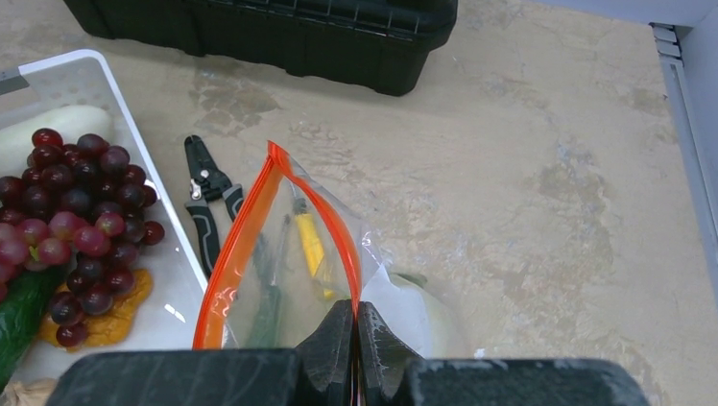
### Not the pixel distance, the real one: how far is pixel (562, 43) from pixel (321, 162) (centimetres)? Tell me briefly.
The distance from pixel (562, 43) to pixel (321, 162) is 37.8 cm.

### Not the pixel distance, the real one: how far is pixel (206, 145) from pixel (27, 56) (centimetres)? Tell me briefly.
The distance from pixel (206, 145) to pixel (27, 56) is 23.3 cm.

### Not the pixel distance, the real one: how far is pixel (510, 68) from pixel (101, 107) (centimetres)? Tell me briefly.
The distance from pixel (510, 68) to pixel (101, 107) is 46.3 cm.

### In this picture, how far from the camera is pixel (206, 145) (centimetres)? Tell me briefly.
The z-distance from the camera to pixel (206, 145) is 43.3 cm.

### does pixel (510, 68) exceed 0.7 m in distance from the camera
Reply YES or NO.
NO

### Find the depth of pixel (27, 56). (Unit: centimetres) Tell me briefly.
From the lens, pixel (27, 56) is about 45.8 cm away.

